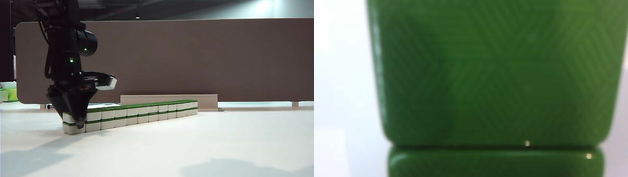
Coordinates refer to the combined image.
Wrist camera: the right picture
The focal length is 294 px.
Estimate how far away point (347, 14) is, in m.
0.089
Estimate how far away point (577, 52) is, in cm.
5.2
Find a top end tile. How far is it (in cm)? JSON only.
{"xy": [496, 54], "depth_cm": 5.1}
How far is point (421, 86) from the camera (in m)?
0.052
